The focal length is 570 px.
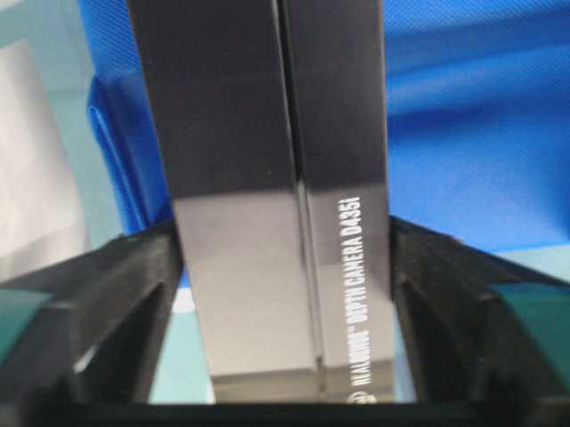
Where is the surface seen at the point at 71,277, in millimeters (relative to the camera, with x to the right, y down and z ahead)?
(-39, 13, 110)

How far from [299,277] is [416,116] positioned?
10.7 centimetres

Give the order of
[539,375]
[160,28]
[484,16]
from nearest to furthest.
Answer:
1. [539,375]
2. [160,28]
3. [484,16]

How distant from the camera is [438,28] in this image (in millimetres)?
209

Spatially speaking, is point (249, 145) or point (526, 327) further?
point (249, 145)

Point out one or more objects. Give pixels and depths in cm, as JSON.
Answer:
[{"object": "blue cloth", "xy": [472, 133], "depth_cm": 23.1}]

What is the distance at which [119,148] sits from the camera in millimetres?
212

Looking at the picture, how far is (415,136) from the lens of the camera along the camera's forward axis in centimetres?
23.0

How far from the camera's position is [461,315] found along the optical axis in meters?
0.11

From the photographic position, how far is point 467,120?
228 mm

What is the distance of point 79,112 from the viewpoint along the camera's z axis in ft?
0.77

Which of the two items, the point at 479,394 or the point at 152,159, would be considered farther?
the point at 152,159

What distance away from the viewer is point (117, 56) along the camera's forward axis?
201 mm

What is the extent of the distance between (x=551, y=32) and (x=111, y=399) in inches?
7.79

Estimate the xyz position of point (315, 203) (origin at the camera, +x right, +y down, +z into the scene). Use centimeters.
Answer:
(1.0, -0.1, 14.0)

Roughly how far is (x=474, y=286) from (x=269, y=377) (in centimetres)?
7.8

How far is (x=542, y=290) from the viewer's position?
0.10 m

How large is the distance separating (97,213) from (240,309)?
13.3 centimetres
